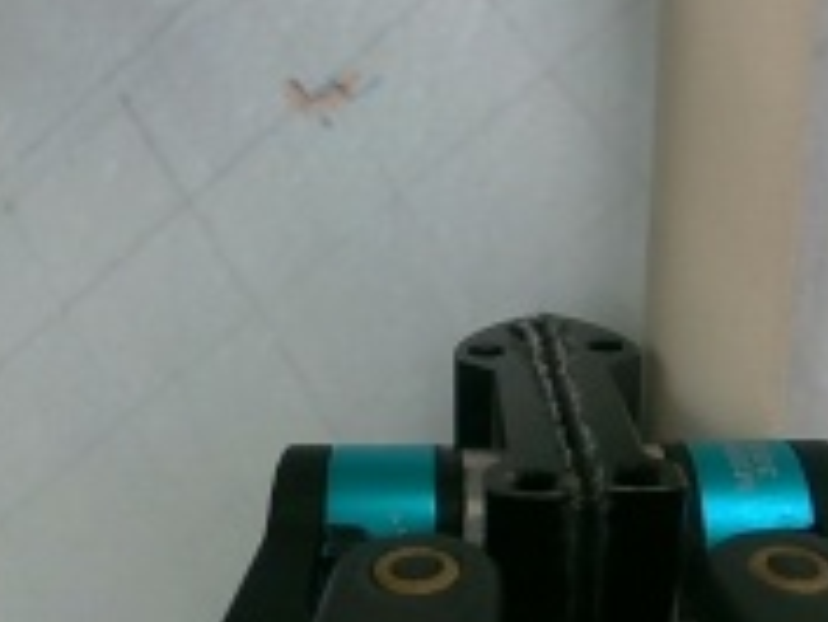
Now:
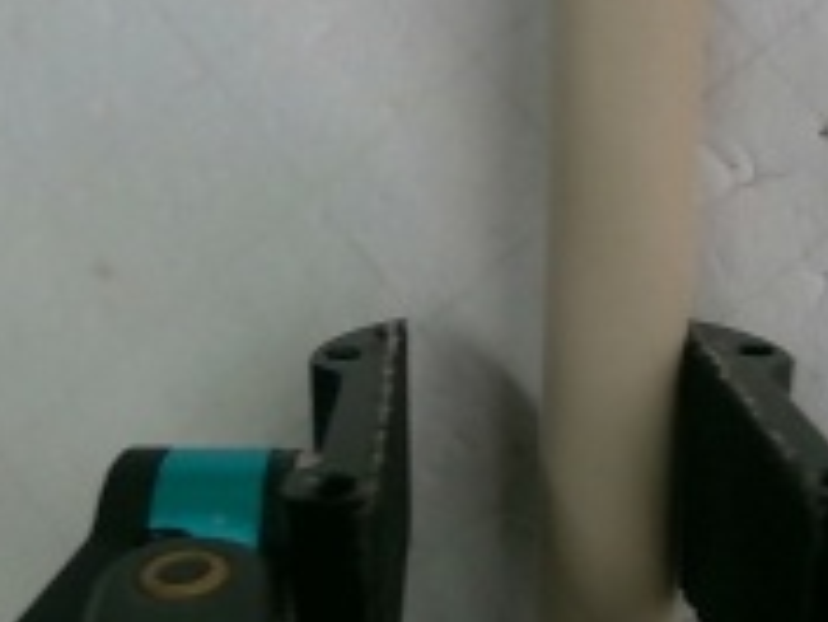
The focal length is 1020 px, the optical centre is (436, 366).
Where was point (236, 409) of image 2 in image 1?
out of view
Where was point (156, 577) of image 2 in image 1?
on the gripper
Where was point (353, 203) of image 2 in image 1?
out of view
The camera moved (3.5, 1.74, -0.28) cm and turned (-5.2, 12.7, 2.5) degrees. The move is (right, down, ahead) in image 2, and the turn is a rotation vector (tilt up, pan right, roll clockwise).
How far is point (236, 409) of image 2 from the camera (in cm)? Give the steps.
Same point in image 1: out of view, so can't triangulate
Estimated depth: about 11.4 cm
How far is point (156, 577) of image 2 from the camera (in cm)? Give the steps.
Same point in image 1: it moves with the camera, so can't triangulate
Estimated depth: about 6.8 cm
